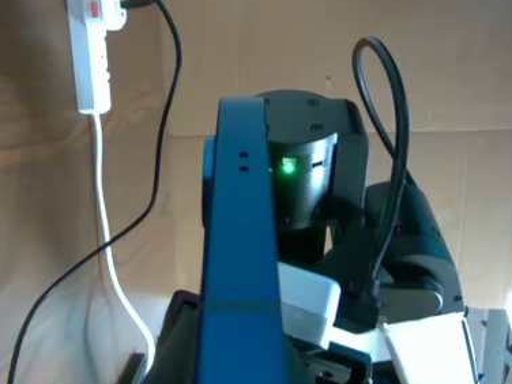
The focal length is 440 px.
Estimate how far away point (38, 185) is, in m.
0.462
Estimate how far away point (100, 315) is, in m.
0.617
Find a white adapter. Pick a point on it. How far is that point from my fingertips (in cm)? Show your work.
Where the fingertips would meet: pixel (215, 338), depth ≈ 9.5 cm
White adapter: pixel (97, 12), depth ≈ 51.5 cm
Ahead = object depth - fingertip depth = 51.5 - 9.5 = 42.0 cm
Right of the fingertips ≈ -14.2 cm
Down from the fingertips ≈ -23.1 cm
Distance = √(ahead² + right² + down²) = √(42.0² + (-14.2)² + (-23.1)²) = 50.0 cm
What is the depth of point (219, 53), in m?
0.957
